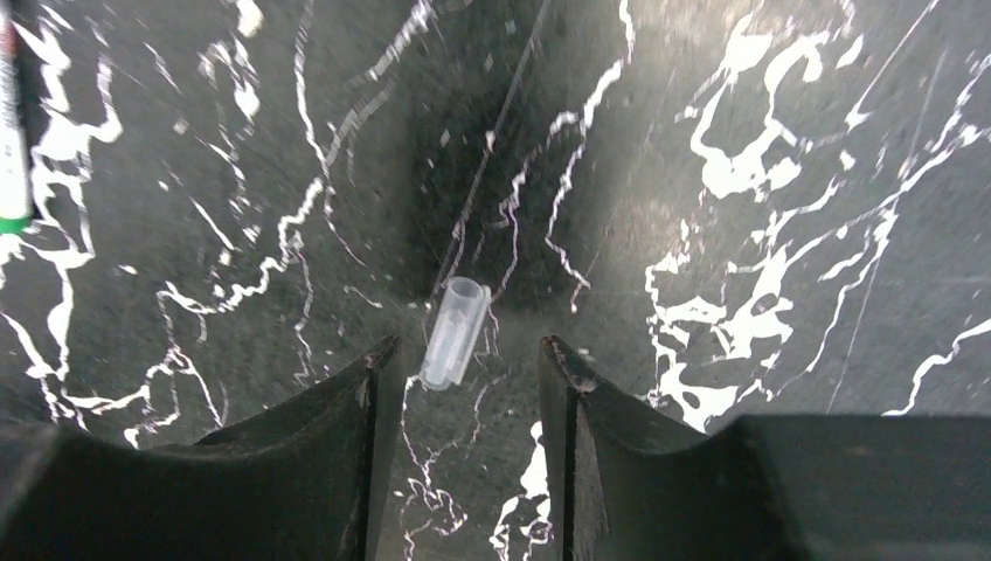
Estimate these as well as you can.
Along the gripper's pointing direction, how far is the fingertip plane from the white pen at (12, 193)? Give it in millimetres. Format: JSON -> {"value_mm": 45}
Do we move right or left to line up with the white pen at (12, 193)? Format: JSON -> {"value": "left"}
